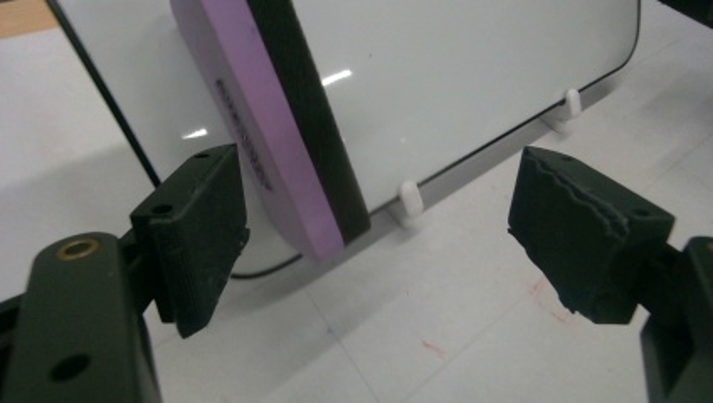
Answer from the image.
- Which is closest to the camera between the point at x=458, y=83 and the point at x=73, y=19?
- The point at x=73, y=19
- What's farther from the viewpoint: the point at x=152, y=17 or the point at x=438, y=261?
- The point at x=438, y=261
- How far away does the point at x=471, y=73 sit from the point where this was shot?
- About 226 mm
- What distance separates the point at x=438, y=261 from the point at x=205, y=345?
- About 139 mm
